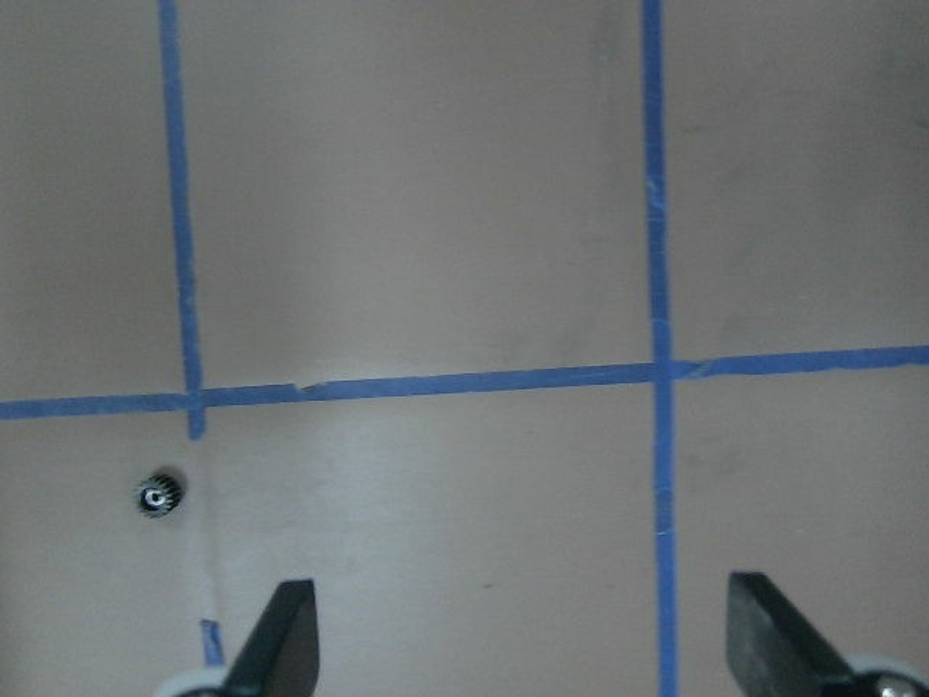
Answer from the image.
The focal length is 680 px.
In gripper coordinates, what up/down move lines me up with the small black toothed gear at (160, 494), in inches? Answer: 1.7 in down
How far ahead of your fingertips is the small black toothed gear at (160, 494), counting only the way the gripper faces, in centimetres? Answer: roughly 20.0 cm
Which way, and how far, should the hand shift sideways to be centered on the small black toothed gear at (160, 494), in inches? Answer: 7.0 in left
